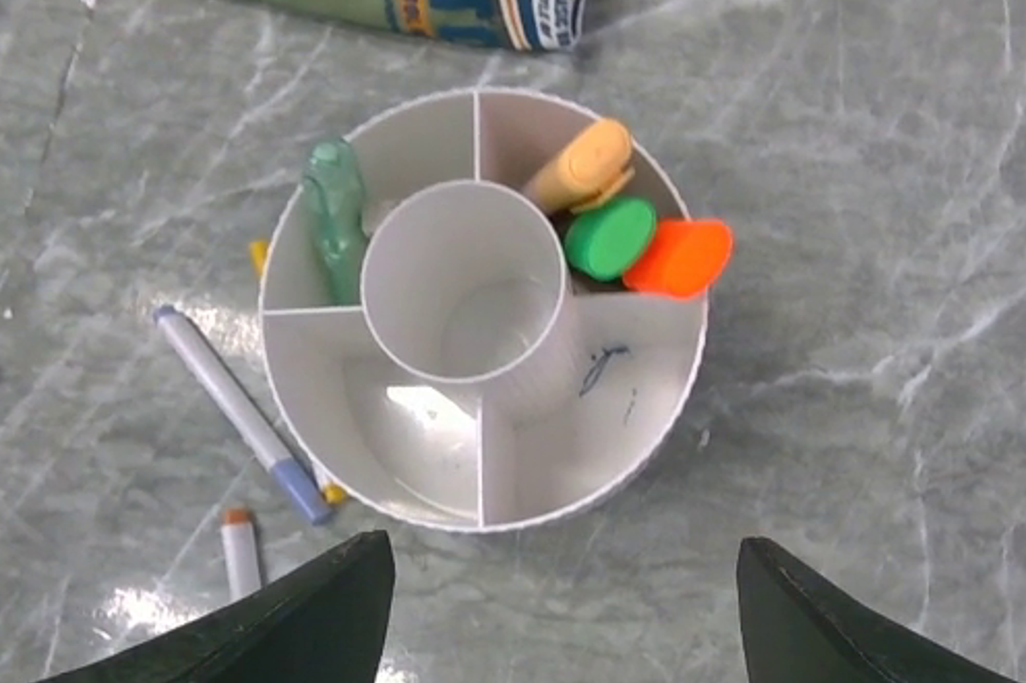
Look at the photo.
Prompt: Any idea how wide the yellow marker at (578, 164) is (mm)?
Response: 18

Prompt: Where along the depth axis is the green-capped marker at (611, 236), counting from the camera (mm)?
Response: 234

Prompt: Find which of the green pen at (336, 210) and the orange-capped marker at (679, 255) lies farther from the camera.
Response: green pen

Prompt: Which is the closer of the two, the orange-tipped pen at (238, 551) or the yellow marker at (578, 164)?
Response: yellow marker

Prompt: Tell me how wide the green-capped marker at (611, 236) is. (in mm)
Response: 20

